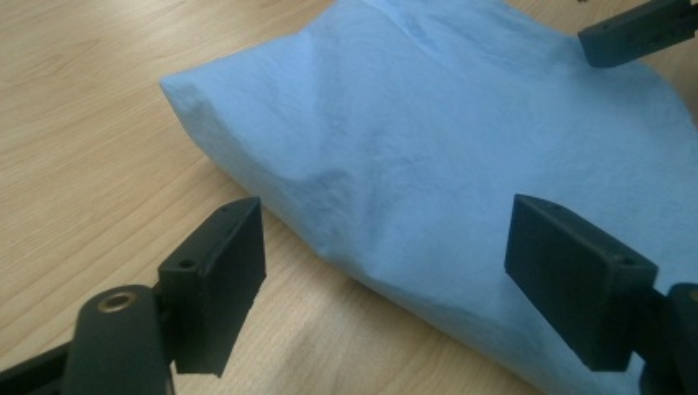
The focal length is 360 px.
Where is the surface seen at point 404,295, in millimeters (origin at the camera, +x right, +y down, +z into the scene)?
(18, 31, 112)

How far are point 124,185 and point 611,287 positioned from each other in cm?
20.1

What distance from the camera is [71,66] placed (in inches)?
9.26

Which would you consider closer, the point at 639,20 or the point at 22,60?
the point at 639,20

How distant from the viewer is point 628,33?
0.191m

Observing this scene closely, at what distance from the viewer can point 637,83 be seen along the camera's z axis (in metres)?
0.218

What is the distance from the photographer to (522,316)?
0.100 m

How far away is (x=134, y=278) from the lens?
152 millimetres

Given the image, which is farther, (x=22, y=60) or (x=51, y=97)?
(x=22, y=60)

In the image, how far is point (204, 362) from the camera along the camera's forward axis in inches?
2.66

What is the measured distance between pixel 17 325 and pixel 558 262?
0.193 meters

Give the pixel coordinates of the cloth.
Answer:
(428, 157)

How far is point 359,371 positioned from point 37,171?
0.629ft

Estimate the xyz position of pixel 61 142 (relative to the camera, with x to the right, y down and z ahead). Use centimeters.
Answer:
(-16.0, -3.0, 19.7)

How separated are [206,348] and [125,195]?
142mm

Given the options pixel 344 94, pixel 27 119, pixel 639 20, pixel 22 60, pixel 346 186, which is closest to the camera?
pixel 346 186

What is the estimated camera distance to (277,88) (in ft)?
0.501

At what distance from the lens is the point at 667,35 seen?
18.5 centimetres
